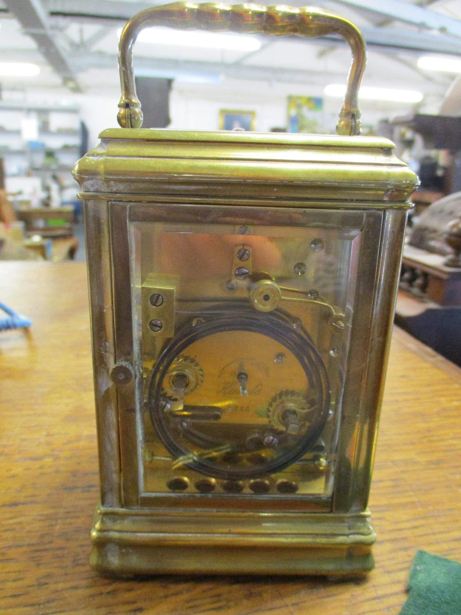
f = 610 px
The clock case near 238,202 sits 180 mm from the camera.
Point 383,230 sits 185 mm from the camera.
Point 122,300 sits 189 mm from the camera.
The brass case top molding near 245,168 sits 176 mm from the camera.
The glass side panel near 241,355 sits 204 mm from the camera.
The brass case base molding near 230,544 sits 204 mm from the camera.
